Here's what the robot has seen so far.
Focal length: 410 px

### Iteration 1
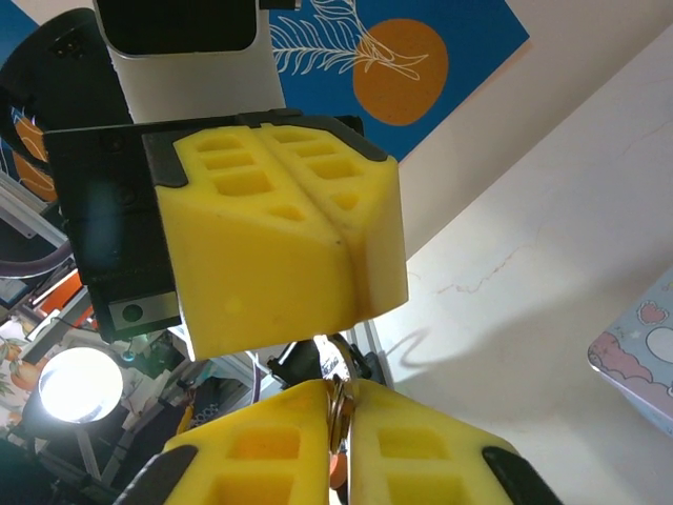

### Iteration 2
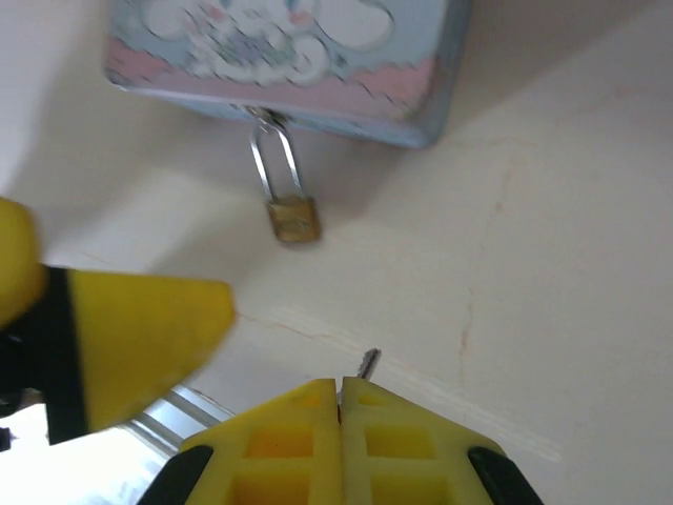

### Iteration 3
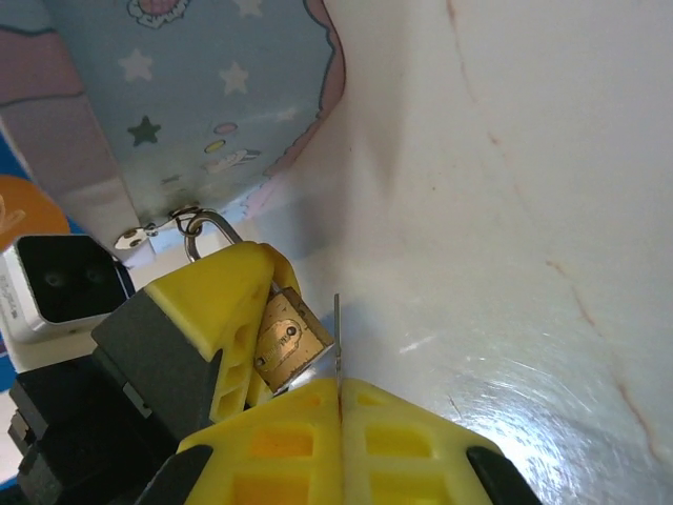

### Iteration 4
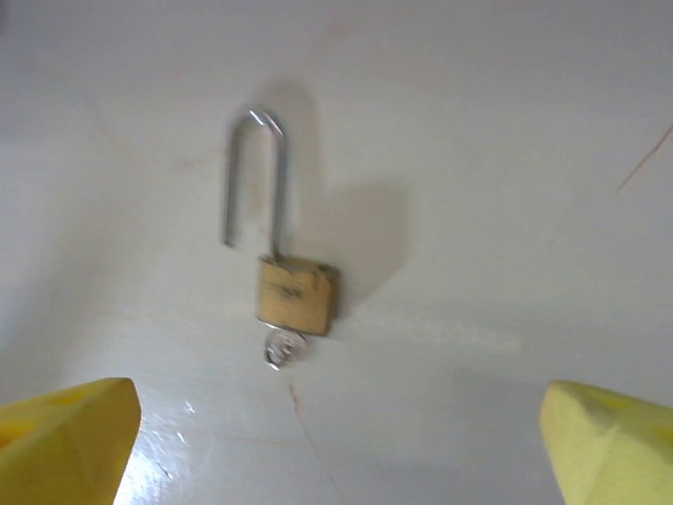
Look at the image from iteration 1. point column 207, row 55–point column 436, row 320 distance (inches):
19.5
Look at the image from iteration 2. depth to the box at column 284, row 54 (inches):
7.0
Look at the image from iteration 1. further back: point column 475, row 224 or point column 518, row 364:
point column 475, row 224
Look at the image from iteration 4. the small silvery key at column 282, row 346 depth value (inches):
6.9
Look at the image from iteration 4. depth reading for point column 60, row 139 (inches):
7.1
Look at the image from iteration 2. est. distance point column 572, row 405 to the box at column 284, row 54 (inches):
8.8
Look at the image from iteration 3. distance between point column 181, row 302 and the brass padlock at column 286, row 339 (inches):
1.5
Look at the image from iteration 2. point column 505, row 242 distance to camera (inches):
8.6
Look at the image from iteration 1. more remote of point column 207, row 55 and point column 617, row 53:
point column 617, row 53
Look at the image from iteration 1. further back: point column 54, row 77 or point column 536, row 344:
point column 536, row 344
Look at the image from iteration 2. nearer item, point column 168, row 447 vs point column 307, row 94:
point column 307, row 94
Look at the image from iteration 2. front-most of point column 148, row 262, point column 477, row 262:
point column 477, row 262
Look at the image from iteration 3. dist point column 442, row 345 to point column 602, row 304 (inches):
2.1
